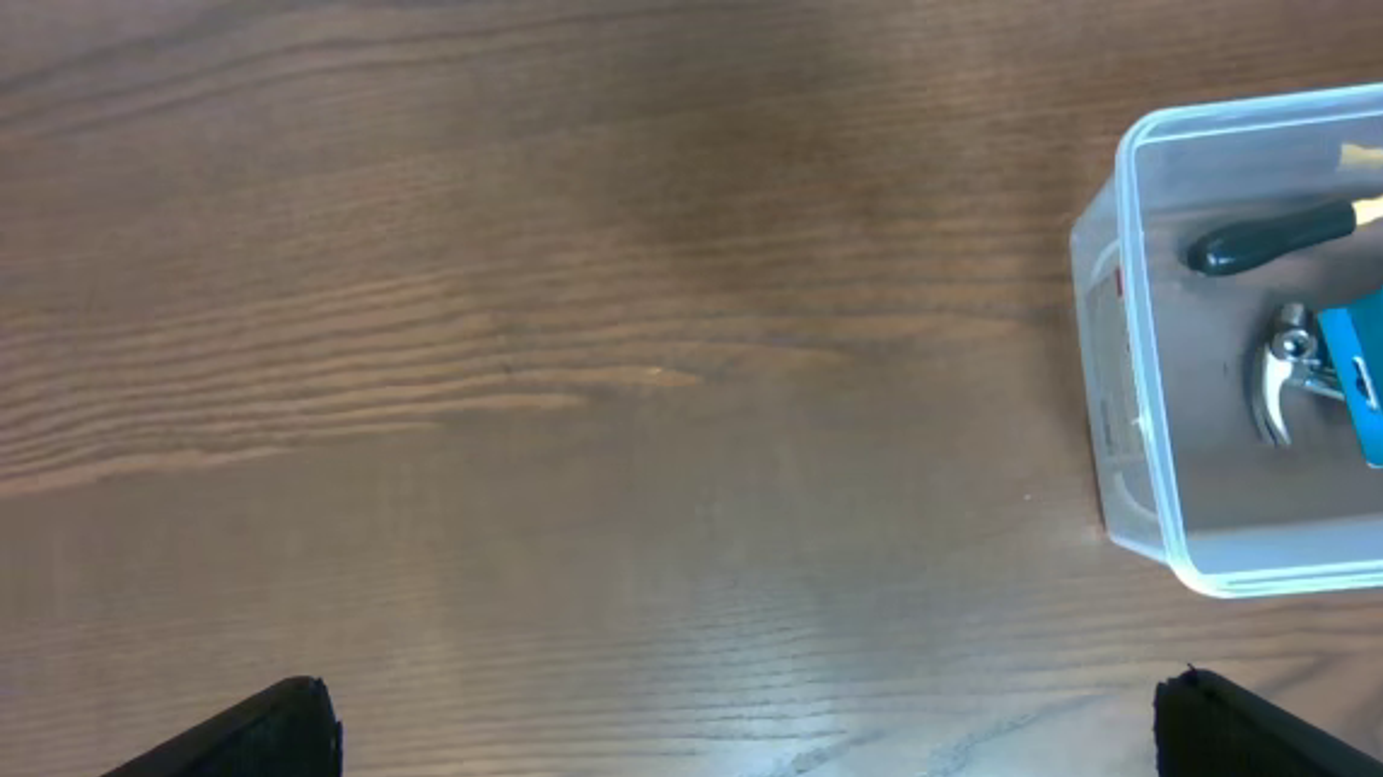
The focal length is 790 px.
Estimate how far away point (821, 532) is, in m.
0.392
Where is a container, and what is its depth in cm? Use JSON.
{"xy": [1268, 520], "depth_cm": 38.3}
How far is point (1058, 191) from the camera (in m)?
0.397
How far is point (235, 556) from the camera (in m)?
0.404
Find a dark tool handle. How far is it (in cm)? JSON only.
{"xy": [1236, 249], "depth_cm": 37.1}
